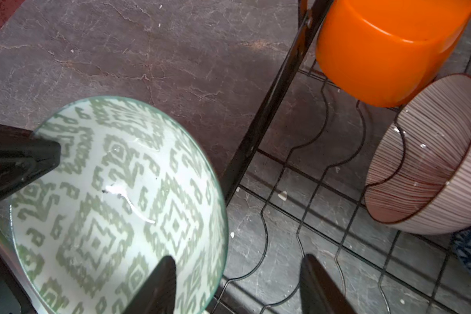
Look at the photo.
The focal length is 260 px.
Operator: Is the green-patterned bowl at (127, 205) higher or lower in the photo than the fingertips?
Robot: Higher.
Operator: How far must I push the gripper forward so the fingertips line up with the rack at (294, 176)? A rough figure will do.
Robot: 16 cm.
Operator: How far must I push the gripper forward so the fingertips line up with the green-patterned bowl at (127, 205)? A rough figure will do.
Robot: 7 cm.
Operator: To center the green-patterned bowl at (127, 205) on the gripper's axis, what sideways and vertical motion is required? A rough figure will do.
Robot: 7 cm to the left / 4 cm down.
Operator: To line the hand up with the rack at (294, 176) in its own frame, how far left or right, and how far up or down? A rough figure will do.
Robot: 6 cm to the right / 8 cm down.
